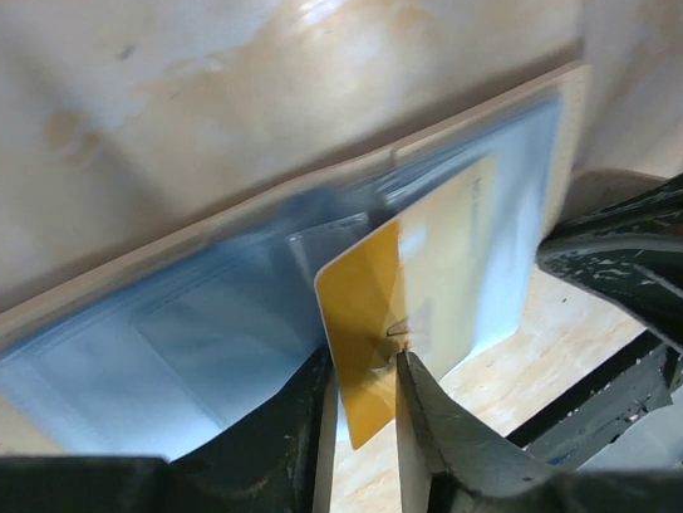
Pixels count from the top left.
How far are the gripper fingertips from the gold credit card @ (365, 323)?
16 mm
